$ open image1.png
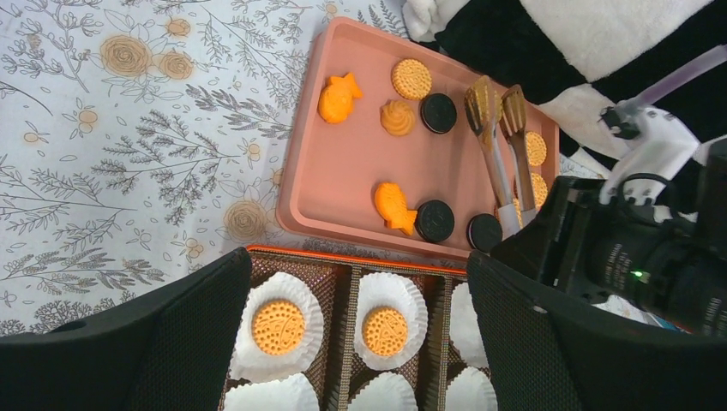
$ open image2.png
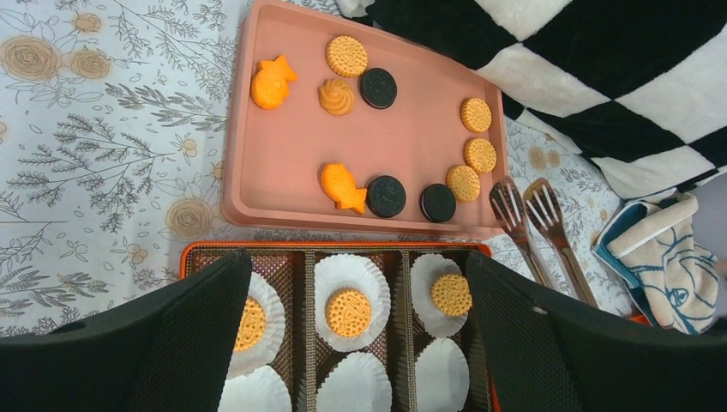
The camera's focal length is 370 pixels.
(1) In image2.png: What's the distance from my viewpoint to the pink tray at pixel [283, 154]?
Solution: 37.3 cm
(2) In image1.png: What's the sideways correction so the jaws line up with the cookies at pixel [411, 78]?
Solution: right 5.5 cm
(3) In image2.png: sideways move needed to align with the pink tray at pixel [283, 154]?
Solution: left 8.0 cm
